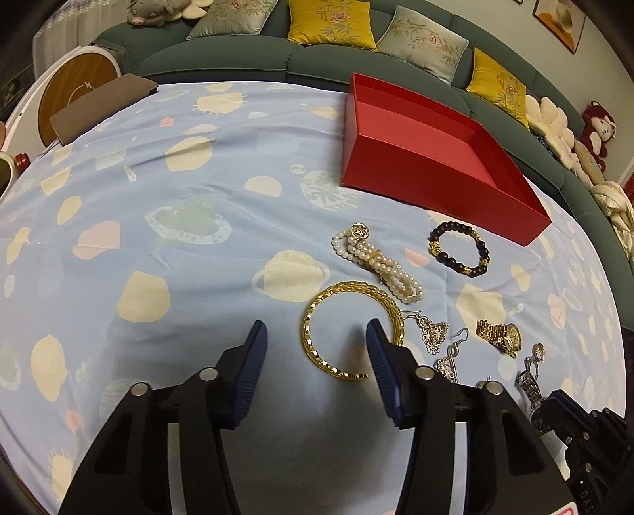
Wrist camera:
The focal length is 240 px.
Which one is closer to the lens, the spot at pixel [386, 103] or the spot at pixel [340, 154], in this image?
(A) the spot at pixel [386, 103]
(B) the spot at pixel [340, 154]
B
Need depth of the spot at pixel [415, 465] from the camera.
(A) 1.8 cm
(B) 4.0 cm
B
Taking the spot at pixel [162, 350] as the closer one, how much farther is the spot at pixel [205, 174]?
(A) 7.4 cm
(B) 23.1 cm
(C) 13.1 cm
A
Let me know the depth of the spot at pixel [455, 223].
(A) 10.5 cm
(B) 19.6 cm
B
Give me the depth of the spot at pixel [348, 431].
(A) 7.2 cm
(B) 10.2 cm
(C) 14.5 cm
B
